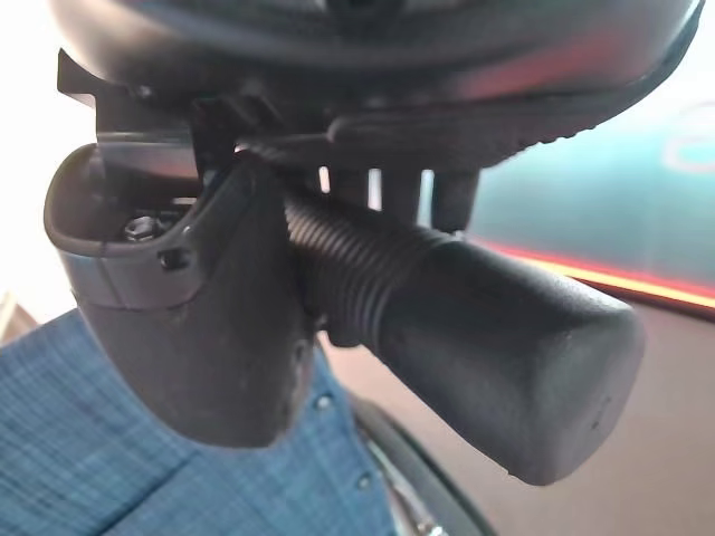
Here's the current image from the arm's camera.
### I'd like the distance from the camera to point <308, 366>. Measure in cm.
9.5 cm

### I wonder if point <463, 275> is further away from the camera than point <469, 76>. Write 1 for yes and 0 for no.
1

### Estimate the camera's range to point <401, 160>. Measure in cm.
7.4 cm

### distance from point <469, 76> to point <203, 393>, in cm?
7.6 cm

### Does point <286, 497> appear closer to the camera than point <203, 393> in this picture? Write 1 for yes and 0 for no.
0

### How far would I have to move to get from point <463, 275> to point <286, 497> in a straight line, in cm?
17.4 cm

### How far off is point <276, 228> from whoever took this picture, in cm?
7.5 cm

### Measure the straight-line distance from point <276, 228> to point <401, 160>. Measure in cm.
3.2 cm

